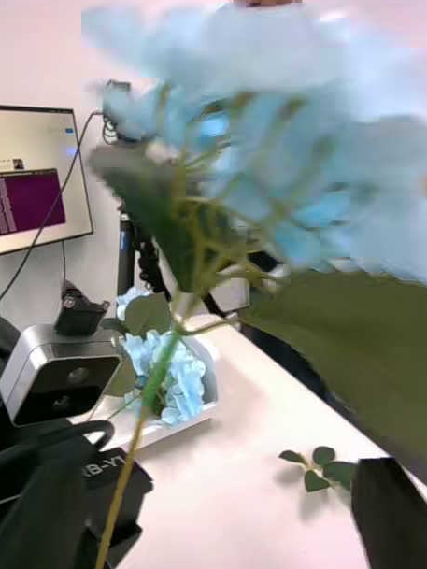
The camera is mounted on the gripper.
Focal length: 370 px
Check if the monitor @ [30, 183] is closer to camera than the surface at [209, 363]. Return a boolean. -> false
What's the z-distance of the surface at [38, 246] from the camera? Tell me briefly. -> Somewhere near 1.84 m.
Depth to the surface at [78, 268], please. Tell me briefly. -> About 2.02 m.
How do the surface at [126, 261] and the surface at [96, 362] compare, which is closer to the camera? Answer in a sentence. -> The closer one is the surface at [96, 362].
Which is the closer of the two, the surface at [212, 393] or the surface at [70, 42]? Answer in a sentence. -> The surface at [212, 393] is closest.
